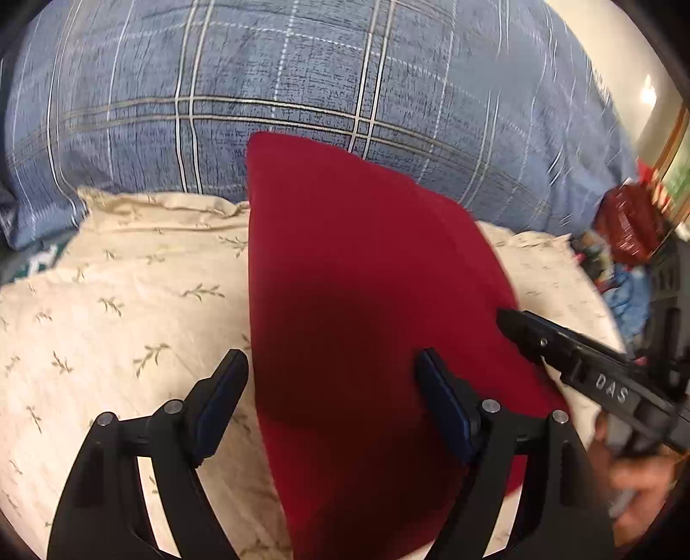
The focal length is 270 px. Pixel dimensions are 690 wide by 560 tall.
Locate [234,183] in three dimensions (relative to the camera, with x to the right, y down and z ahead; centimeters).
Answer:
(-9.1, -9.1, 21.7)

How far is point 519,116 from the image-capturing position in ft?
0.787

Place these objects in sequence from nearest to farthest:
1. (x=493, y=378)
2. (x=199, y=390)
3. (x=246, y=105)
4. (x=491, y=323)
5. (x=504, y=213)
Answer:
(x=199, y=390) < (x=493, y=378) < (x=491, y=323) < (x=246, y=105) < (x=504, y=213)

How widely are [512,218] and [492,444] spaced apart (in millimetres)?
413

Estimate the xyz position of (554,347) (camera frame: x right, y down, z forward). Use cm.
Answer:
(13.0, 3.8, 11.3)

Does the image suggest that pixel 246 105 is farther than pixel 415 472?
Yes

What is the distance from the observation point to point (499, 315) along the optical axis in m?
0.150

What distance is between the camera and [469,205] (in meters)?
0.320

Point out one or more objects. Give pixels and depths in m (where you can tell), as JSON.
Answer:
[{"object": "red garment", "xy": [367, 276]}, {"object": "cream leaf-print sheet", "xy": [121, 302]}, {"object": "pale wall", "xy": [621, 56]}, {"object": "blue plaid quilt", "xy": [302, 86], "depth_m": 0.181}]

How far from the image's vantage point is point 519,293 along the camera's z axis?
0.673 feet

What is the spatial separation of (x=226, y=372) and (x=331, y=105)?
0.224 meters

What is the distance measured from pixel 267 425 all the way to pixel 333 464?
3.1 centimetres

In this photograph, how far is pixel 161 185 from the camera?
0.629 feet

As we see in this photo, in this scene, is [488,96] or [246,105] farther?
[488,96]

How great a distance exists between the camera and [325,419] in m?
0.095

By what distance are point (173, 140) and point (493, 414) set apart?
271 mm

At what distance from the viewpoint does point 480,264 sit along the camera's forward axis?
0.181 metres

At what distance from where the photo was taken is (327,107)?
0.198 metres
